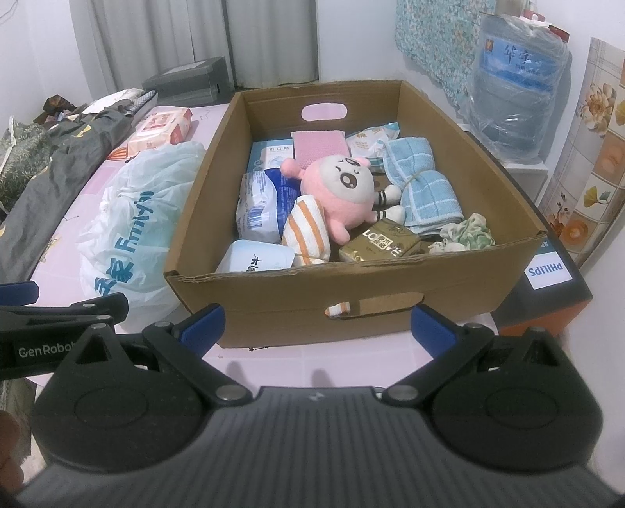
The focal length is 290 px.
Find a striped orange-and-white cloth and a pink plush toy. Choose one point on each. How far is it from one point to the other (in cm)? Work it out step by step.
Striped orange-and-white cloth: pixel (306, 230), depth ≈ 27.6 cm
Pink plush toy: pixel (343, 191), depth ≈ 30.9 cm
Gap in the image plane ≈ 5.8 cm
Depth gap = 30.9 − 27.6 = 3.3 cm
Total distance = √(gap in the image plane² + depth gap²) = √(5.8² + 3.3²) = 6.7 cm
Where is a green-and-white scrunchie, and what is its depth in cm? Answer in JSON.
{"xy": [466, 232], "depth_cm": 24.8}
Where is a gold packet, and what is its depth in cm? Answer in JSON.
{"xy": [379, 244], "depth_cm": 30.1}
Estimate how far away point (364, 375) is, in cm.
23.6
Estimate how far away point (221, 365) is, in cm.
24.8
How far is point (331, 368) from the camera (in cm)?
24.3
